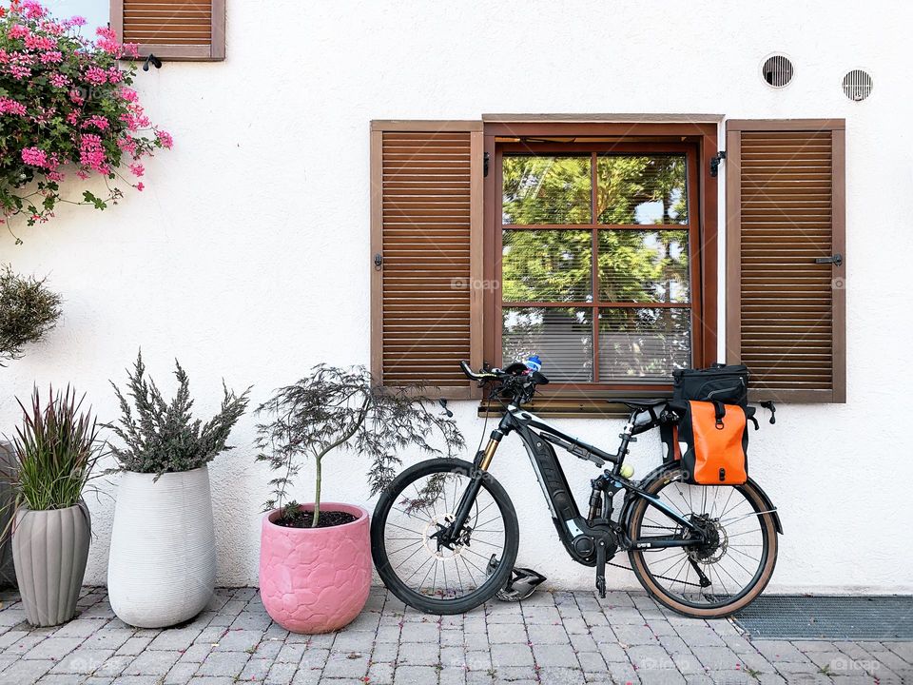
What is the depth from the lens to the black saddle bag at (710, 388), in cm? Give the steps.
Opposite edges: (672, 386), (747, 386)
Real size parallel to the image plane ≈ 35.3 cm
Size in pixels = 747 - 672 = 75 px
Focal length ≈ 660 px
Distance = focal length · real size / size in pixels = 660 · 35.3 / 75 = 310.6 cm
